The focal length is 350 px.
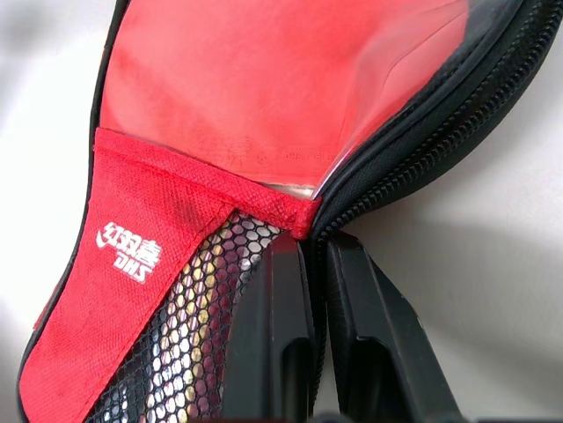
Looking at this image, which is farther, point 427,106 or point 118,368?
point 118,368

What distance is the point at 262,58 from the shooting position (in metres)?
0.12

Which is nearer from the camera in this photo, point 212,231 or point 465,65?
point 465,65

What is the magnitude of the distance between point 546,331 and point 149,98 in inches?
6.21

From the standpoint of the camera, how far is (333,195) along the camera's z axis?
0.08 metres

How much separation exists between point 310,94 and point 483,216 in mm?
61

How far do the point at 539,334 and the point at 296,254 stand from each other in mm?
66

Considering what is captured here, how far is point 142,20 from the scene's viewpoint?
0.16 m

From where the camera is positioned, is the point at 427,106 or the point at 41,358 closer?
the point at 427,106

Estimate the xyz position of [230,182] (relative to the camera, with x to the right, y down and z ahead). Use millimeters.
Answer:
(-14, -9, 108)

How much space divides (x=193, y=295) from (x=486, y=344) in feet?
0.27

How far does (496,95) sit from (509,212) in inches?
1.42

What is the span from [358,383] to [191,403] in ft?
0.19

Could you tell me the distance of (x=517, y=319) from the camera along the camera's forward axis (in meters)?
0.09

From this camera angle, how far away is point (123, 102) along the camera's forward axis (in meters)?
0.15

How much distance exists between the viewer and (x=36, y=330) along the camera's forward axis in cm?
15.2

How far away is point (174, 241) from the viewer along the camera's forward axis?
11.7 centimetres

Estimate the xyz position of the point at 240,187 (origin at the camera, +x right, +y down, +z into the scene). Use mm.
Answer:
(-11, -8, 105)

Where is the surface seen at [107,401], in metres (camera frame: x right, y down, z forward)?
(-0.058, 0.064, 0.117)

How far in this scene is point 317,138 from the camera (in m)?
0.10

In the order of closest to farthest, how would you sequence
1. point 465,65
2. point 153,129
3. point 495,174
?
point 465,65
point 495,174
point 153,129

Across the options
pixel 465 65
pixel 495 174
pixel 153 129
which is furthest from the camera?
pixel 153 129

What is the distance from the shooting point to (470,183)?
0.10 m
